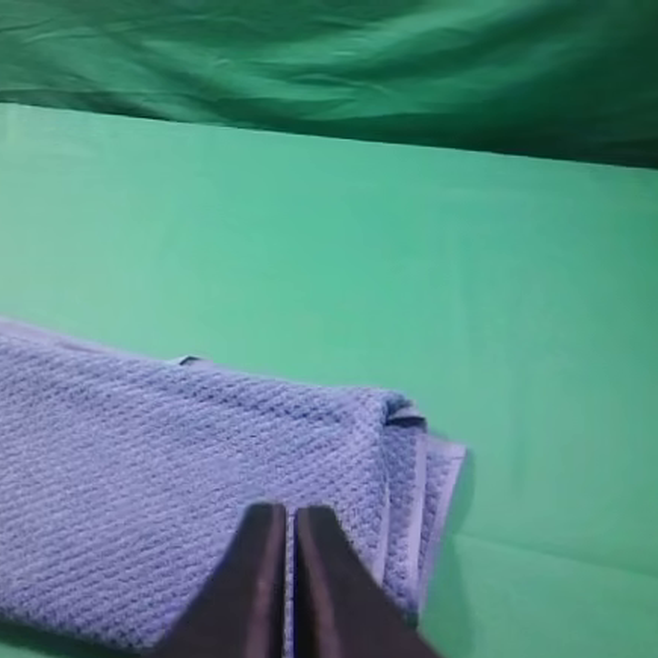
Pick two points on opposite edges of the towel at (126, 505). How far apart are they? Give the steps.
Real size ~ 19.5 cm
Edges: (101, 642), (153, 360)
Apparent size = sqrt((153 - 101)**2 + (642 - 360)**2) = 287 px
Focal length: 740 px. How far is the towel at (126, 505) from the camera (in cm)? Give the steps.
Distance from the camera = focal length * real size / apparent size = 740 * 19.5 / 287 = 50.3 cm
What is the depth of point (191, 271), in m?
0.631
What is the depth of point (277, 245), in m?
0.636
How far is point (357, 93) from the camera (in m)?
0.687
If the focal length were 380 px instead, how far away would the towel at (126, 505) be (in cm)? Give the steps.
Distance from the camera = focal length * real size / apparent size = 380 * 19.5 / 287 = 25.8 cm
